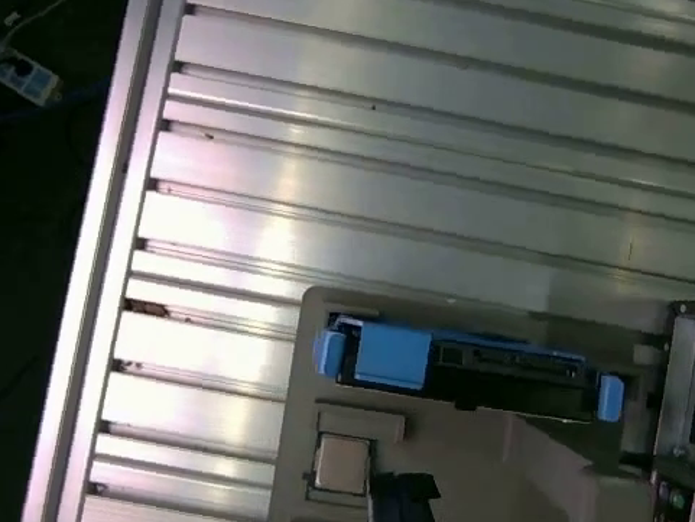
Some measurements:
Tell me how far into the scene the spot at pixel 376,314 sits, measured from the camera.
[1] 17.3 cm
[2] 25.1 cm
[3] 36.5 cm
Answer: 3
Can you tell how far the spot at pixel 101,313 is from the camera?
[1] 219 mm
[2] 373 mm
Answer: 2
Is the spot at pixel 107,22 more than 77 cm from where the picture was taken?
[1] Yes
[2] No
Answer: 1
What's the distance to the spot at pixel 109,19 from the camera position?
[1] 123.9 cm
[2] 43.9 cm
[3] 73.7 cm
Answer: 1
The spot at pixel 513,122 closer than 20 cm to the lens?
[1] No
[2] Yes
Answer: 1
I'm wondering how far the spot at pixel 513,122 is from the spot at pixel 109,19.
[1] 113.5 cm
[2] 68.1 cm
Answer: 1
